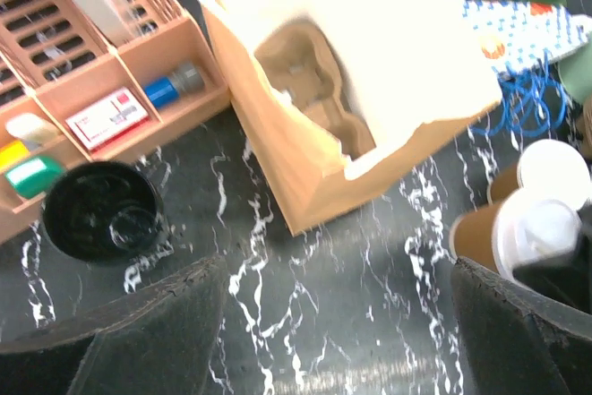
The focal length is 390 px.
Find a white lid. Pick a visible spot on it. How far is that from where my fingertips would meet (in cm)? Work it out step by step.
Where the fingertips would meet: at (337, 264), depth ≈ 14.9 cm
White lid: at (553, 167), depth ≈ 43.8 cm
Forward = object depth − fingertip depth = 43.8 − 14.9 = 28.9 cm
Right of the fingertips ≈ 24.0 cm
Down from the fingertips ≈ -7.5 cm
Distance = √(forward² + right² + down²) = √(28.9² + 24.0² + (-7.5)²) = 38.3 cm
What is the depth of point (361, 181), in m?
0.30
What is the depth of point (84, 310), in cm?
39.5
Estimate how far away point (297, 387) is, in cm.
42.5
